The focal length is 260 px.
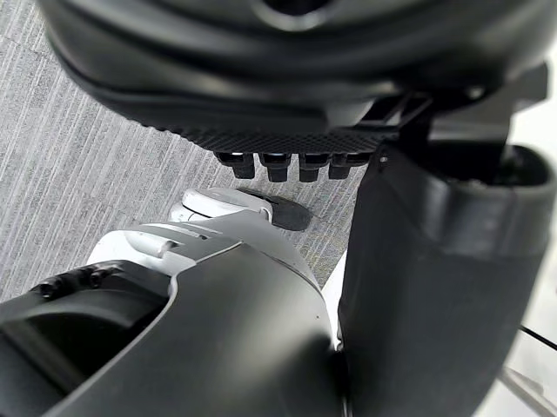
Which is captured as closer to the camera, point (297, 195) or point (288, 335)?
point (288, 335)

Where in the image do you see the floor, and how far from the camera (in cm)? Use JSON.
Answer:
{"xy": [70, 173], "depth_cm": 62.3}

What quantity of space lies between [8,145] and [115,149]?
269mm

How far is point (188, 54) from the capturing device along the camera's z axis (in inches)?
1.64

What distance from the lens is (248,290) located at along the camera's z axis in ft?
0.267

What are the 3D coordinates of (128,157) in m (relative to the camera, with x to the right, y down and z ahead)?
(-0.393, -0.157, 0.620)

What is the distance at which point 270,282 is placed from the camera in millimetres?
93

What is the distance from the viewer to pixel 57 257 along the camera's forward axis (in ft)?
2.144

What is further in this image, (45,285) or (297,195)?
(297,195)

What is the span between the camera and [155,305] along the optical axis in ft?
0.236

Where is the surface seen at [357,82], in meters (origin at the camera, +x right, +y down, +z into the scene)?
(0.011, -0.024, 0.044)

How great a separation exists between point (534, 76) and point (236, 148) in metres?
0.076

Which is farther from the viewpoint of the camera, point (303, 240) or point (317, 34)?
point (303, 240)

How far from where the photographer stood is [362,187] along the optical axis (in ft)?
0.216

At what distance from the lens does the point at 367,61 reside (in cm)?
4.1

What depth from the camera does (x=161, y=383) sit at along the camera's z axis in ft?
0.150

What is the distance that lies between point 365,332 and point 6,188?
0.929m

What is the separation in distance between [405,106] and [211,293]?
66 millimetres
